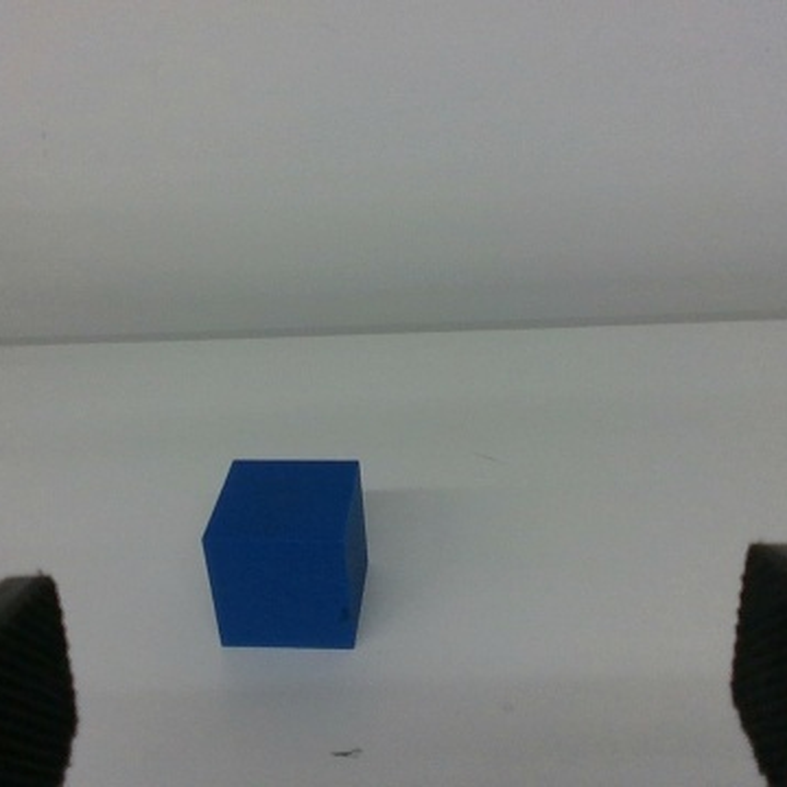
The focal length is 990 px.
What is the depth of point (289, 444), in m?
0.49
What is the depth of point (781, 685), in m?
0.11
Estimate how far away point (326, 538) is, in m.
0.34
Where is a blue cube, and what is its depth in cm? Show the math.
Location: (285, 534)
Opposite edges: (283, 645), (287, 461)
Apparent span = √((287 − 283)² + (645 − 461)²) = 184 px
Physical span ≈ 6.8 cm
Distance from the camera = focal length × physical span ÷ apparent span = 990 × 6.8 ÷ 184 = 36.6 cm
